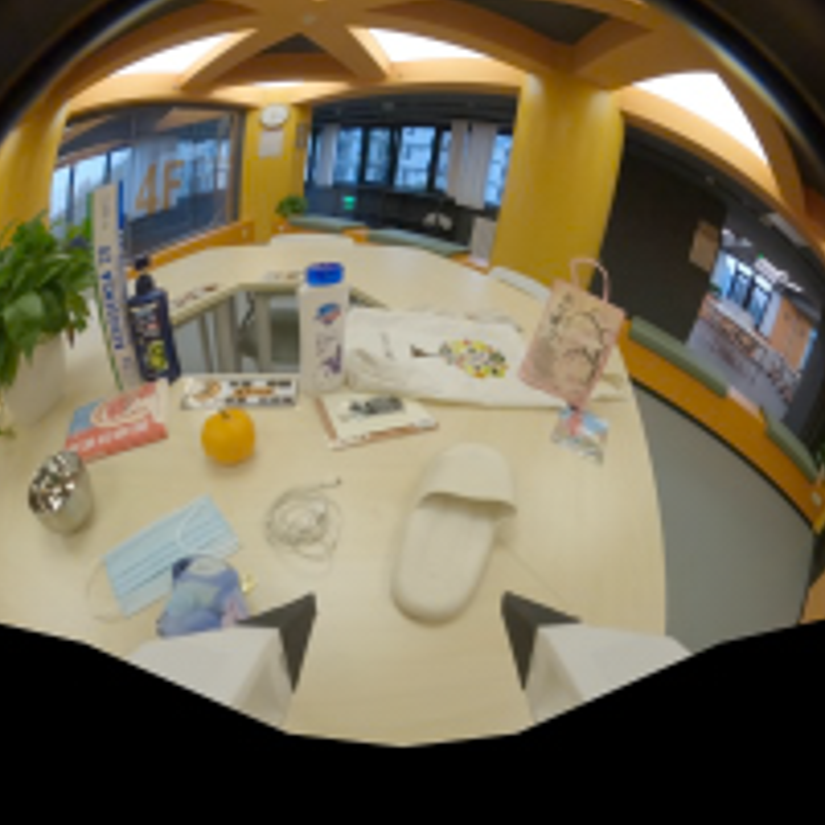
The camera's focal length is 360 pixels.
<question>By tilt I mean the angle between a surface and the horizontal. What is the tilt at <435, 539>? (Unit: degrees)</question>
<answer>4</answer>
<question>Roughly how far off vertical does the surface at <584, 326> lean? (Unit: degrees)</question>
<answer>22</answer>
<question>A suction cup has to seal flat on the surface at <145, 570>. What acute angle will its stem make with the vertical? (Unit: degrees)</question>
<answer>1</answer>
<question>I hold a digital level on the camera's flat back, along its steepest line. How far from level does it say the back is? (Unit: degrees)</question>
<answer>53</answer>
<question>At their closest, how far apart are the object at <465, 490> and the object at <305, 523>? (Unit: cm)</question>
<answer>6.9</answer>
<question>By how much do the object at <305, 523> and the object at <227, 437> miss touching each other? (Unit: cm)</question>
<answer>6.3</answer>
